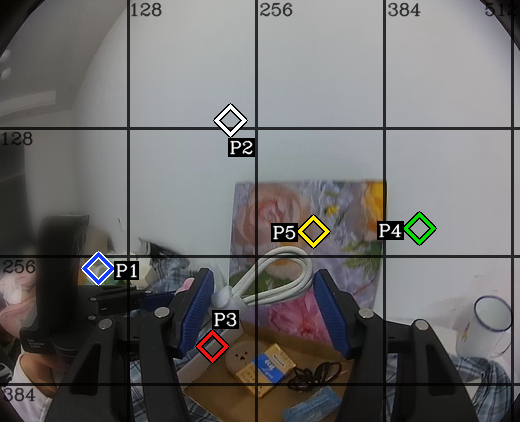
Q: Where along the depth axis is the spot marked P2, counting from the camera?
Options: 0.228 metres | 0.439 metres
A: 0.439 metres
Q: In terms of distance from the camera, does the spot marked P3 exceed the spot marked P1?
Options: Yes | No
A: No
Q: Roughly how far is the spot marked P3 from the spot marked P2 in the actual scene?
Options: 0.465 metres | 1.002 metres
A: 0.465 metres
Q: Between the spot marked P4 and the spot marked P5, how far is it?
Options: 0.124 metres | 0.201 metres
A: 0.201 metres
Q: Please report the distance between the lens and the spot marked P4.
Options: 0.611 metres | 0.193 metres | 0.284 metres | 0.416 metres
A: 0.284 metres
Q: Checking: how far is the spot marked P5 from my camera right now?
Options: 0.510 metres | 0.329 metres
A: 0.329 metres
